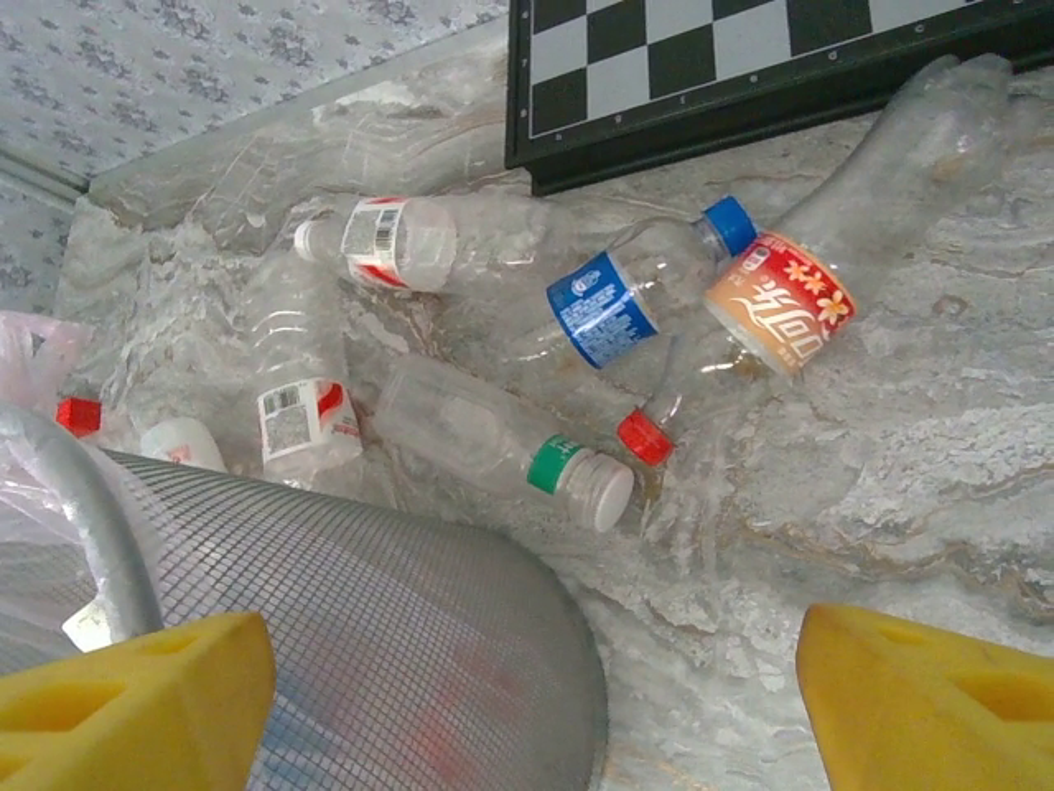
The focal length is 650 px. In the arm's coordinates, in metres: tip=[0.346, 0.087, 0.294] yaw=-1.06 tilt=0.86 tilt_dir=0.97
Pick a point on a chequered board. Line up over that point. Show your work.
Chequered board: at (774, 50)
Spot straight below the gripper: (783, 603)
Offset right in the picture ≈ 0.041 m
Offset up in the picture ≈ 0.290 m
Picture right, in the arm's axes = (cos(yaw), sin(yaw)) = (cos(-1.06), sin(-1.06)) = (0.489, -0.872)
Picture up, in the arm's axes = (-sin(yaw), cos(yaw)) = (0.872, 0.489)
Move = offset right × picture right + offset up × picture up = 0.041 × (0.489, -0.872) + 0.290 × (0.872, 0.489) = (0.273, 0.106) m
Target = tip + move = (0.346, 0.087) + (0.273, 0.106) = (0.619, 0.193) m
Length of the move = √(0.273² + 0.106²) = 0.293 m
Already lined up (within 0.02 m)? 0.293 ≥ 0.02, so no
